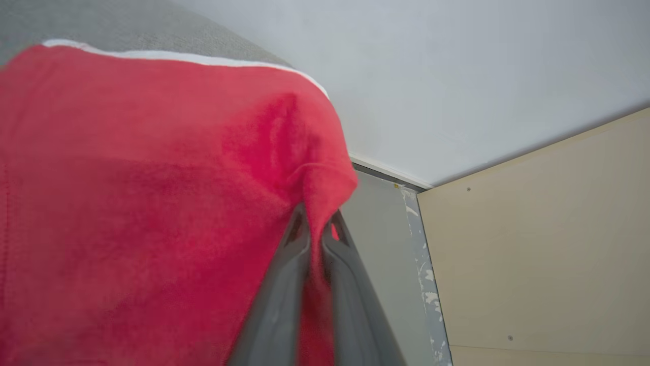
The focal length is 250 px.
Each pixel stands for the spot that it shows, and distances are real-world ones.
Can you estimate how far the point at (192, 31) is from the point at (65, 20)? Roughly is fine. Somewhere around 96 mm.
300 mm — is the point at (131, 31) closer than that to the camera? yes
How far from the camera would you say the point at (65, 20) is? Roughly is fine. Close to 169 mm.
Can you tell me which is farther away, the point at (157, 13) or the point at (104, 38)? The point at (157, 13), I'd say.
